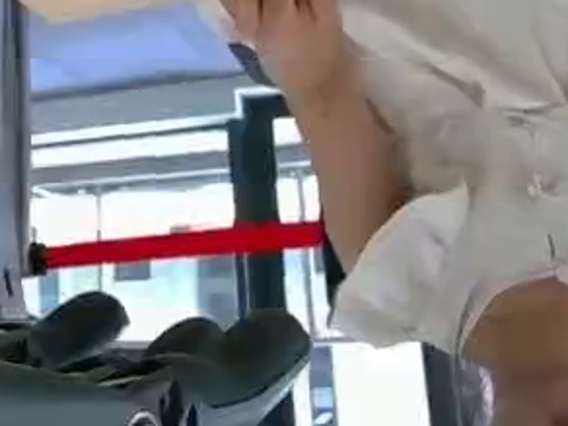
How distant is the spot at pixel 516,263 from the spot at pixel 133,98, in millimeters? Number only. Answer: 2916
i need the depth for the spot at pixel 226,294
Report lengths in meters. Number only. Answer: 3.951
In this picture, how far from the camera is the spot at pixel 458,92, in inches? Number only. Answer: 33.7
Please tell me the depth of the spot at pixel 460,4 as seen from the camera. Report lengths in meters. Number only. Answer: 0.833
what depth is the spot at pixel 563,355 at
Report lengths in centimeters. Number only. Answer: 86.0
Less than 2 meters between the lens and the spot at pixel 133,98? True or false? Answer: False.
